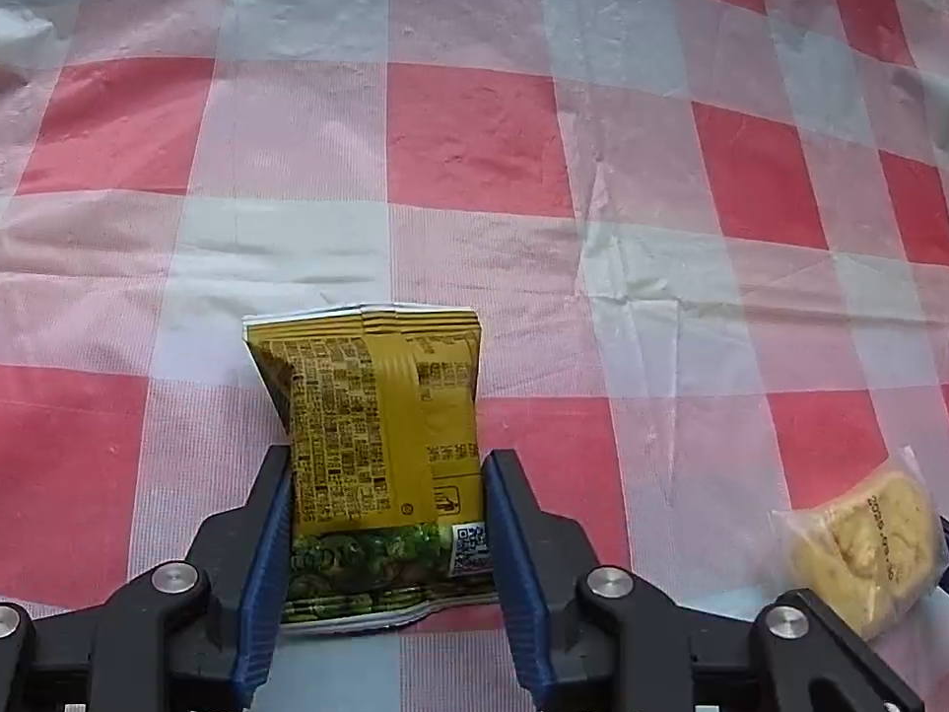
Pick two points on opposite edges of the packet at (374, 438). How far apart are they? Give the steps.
Real span ≈ 6.6 cm
Edge pixels: (359, 305), (396, 625)
Apparent span = √((396 - 359)² + (625 - 305)²) = 322 px
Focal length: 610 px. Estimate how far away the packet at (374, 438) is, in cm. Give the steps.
Distance from the camera = focal length × real span / apparent span = 610 × 6.6 / 322 = 12.5 cm
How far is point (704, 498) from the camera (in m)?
0.136
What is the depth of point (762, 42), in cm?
20.6
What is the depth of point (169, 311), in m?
0.143
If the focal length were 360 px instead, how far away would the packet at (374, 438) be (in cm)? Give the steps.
Distance from the camera = focal length × real span / apparent span = 360 × 6.6 / 322 = 7.4 cm
